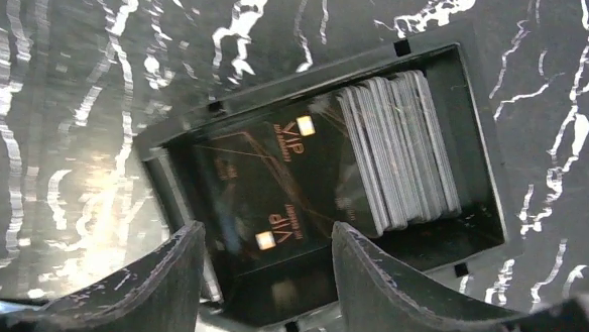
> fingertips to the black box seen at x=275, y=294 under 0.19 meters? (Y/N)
Y
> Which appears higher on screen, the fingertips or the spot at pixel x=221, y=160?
the spot at pixel x=221, y=160
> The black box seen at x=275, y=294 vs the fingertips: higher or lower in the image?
lower
